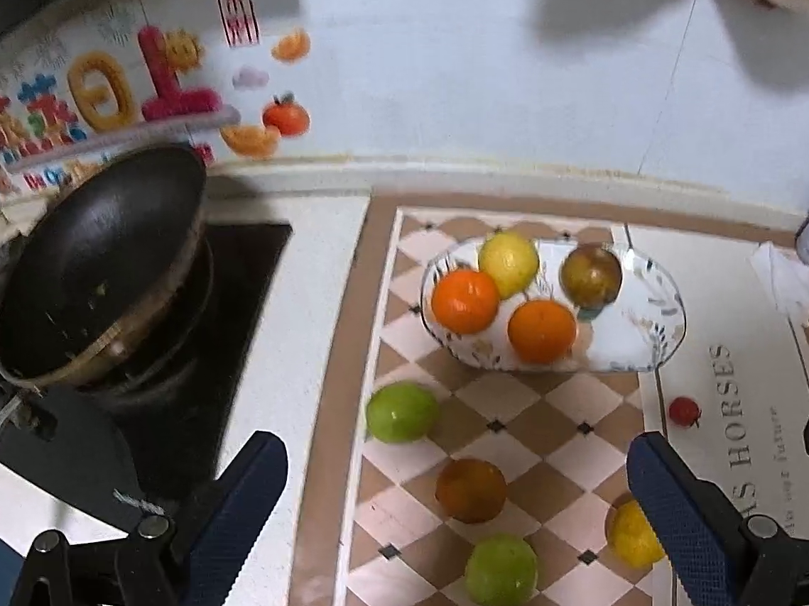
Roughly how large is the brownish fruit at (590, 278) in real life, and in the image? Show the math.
Physical size ≈ 6.3 cm
Edges: (590, 243), (590, 308)
Size in pixels = 308 − 243 = 65 px
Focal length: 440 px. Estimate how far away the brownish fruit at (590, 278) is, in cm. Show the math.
Distance from the camera = focal length × physical size / size in pixels = 440 × 6.3 / 65 = 42.6 cm
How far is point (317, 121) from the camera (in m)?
0.47
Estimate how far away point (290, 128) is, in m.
0.47
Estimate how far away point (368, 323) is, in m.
0.43
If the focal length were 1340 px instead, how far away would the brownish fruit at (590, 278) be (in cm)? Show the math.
Distance from the camera = focal length × physical size / size in pixels = 1340 × 6.3 / 65 = 129.9 cm
